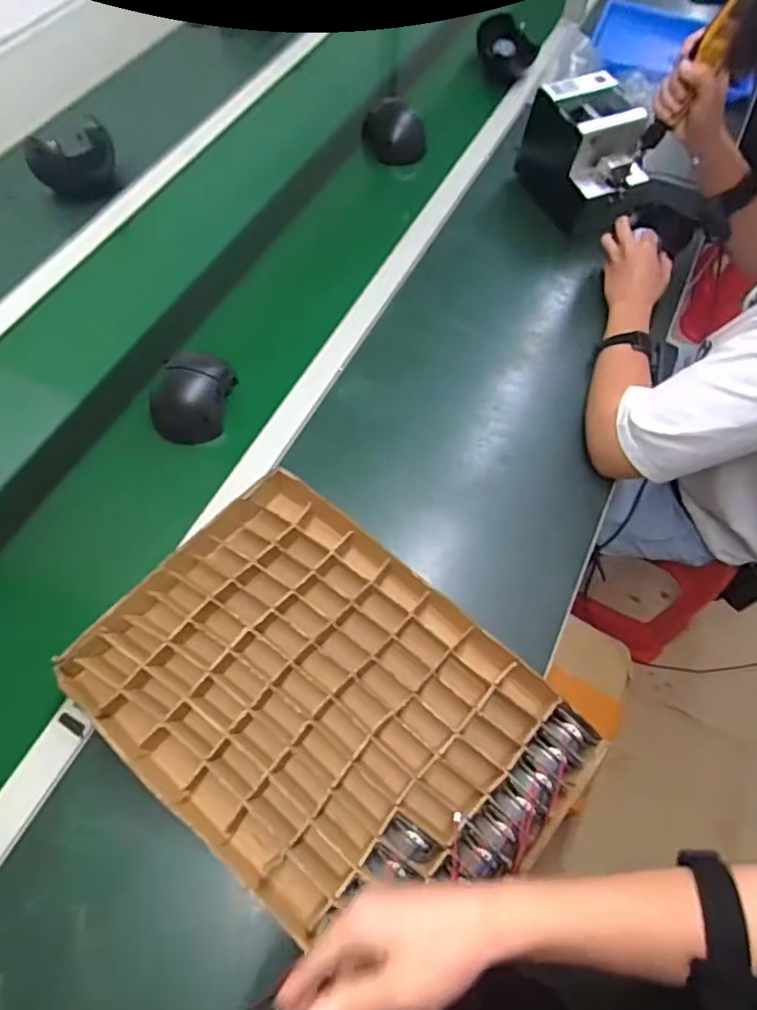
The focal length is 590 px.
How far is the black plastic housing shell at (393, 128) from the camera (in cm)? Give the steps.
Opposite edges: (393, 97), (393, 167)
Physical span ≈ 12.5 cm
Apparent span = 167 − 97 = 70 px
Distance from the camera = focal length × physical span / apparent span = 590 × 12.5 / 70 = 105.4 cm
